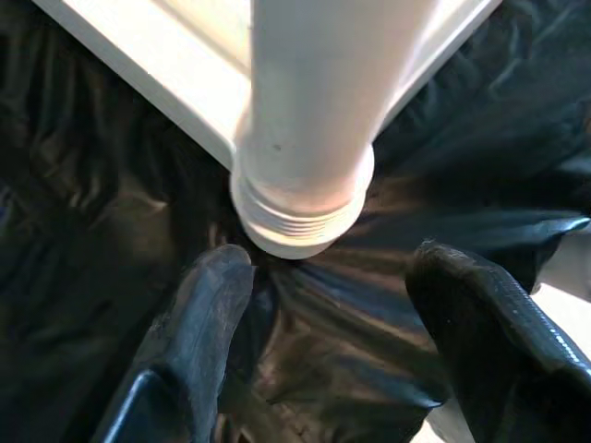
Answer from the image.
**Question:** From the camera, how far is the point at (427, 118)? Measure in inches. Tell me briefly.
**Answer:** The point at (427, 118) sits about 7.9 in away.

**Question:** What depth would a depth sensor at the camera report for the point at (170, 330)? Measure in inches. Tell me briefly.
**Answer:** Maybe 2.5 in.

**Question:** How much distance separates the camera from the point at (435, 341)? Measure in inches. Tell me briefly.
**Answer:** Roughly 3.6 in from the viewpoint.

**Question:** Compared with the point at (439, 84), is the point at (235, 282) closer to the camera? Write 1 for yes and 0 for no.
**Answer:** 1

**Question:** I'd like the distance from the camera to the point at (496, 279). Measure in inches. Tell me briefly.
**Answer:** About 2.8 in.

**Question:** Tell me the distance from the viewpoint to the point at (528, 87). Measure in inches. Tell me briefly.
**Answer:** Close to 8.3 in.

